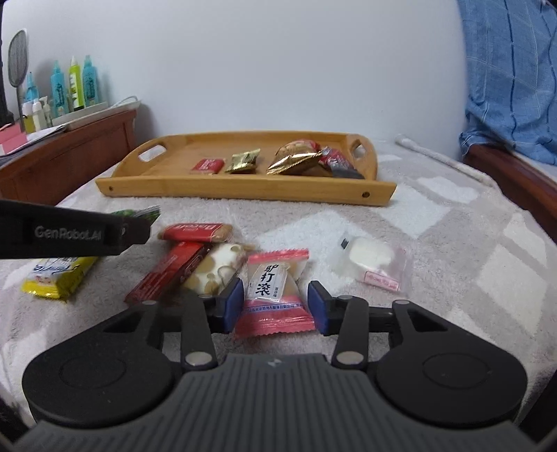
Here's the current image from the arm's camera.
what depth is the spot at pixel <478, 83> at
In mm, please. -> 439mm
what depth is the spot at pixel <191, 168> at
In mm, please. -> 361mm
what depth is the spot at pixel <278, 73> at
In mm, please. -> 600mm
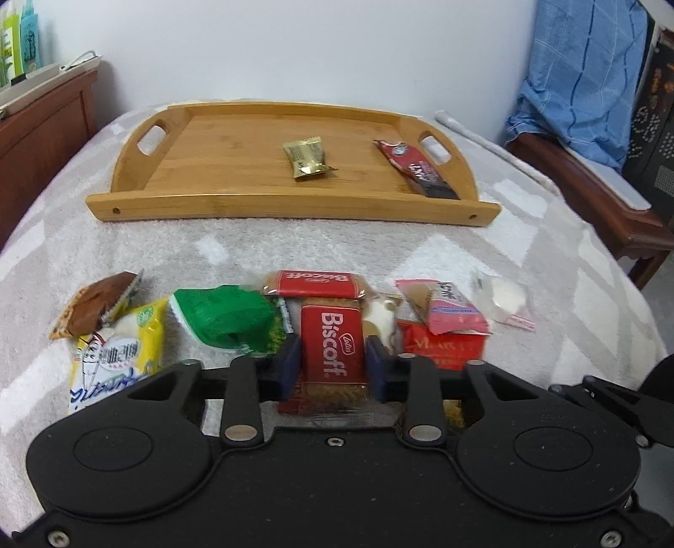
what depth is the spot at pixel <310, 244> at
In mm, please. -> 240mm
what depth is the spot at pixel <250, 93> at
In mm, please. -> 564mm
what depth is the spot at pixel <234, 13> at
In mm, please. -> 433mm
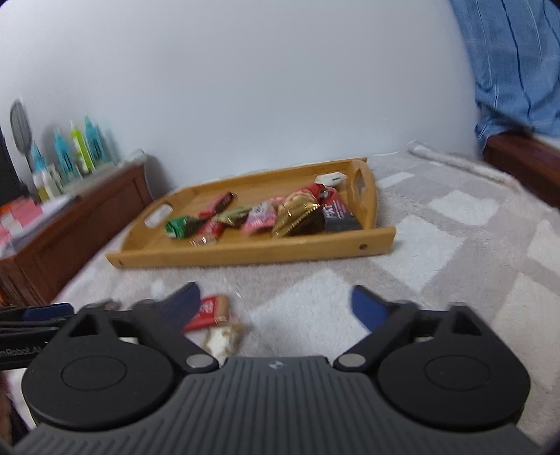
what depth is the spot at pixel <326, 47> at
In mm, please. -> 516mm
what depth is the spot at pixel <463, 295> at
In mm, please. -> 168mm
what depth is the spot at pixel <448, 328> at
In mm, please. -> 64mm
